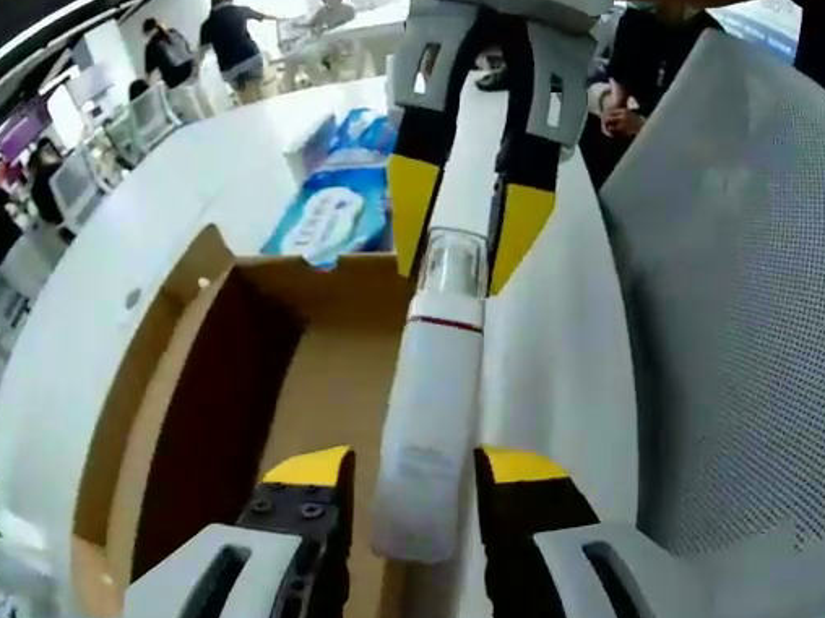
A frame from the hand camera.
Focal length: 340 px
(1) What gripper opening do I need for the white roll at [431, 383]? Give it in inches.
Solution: 1.1 inches.
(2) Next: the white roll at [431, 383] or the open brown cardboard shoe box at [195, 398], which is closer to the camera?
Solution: The white roll.
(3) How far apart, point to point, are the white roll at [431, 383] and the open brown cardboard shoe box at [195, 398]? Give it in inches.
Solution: 7.1 inches.
